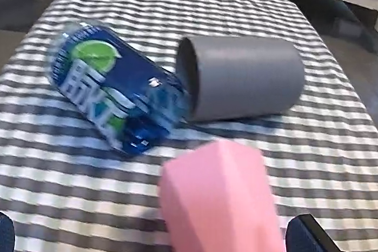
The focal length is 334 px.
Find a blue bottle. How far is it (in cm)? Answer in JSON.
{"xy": [111, 91], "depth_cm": 21.6}
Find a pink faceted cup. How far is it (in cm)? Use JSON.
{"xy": [226, 237], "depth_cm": 14.8}
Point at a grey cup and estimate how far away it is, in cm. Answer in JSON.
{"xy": [241, 87], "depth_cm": 25.0}
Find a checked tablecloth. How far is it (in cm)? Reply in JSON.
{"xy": [75, 217], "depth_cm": 20.9}
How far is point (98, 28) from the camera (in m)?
0.258
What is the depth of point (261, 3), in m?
0.506
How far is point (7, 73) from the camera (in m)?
0.319
